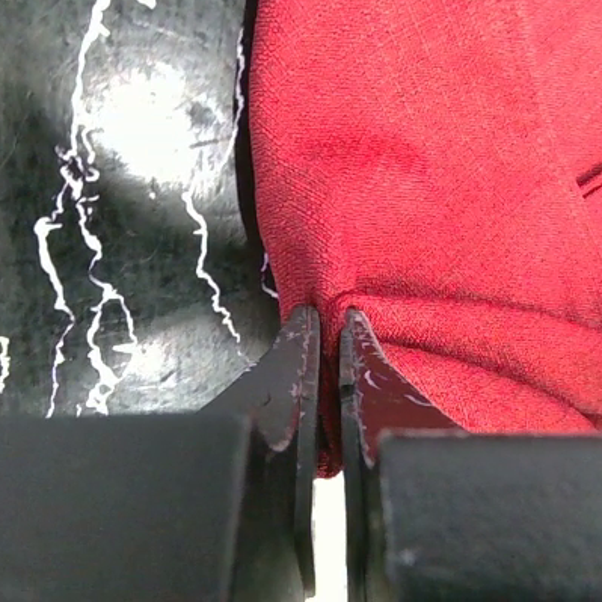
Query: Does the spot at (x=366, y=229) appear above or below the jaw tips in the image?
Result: above
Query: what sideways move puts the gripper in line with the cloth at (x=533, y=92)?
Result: right 0.062 metres
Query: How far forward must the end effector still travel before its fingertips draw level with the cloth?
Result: 0.075 metres
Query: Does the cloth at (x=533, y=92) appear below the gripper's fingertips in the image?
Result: no
